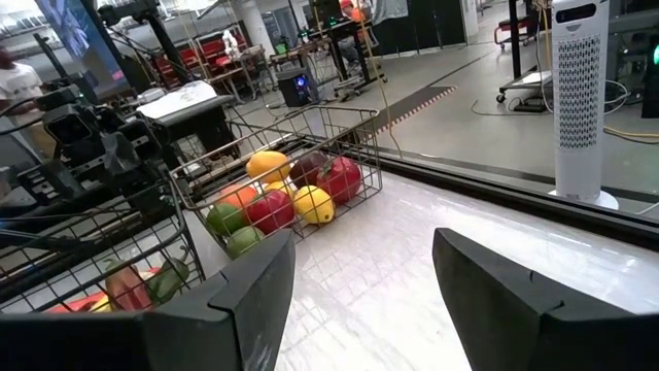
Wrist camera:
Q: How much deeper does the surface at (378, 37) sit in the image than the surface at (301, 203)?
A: About 546.4 cm
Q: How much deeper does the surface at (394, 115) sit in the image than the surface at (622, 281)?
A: About 362.8 cm
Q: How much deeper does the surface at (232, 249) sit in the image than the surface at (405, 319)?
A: About 13.8 cm
